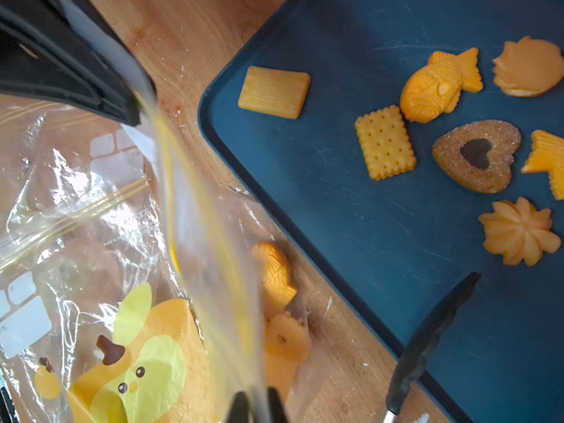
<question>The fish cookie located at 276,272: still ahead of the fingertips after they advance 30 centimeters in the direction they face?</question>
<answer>No</answer>
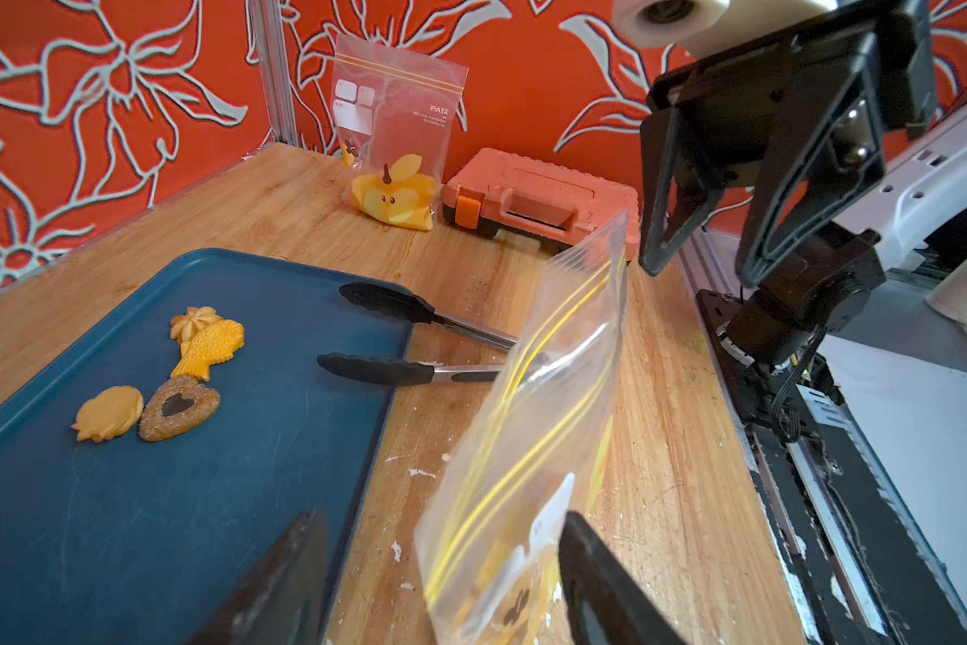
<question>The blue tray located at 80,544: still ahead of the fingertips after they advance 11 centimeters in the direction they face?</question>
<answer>No</answer>
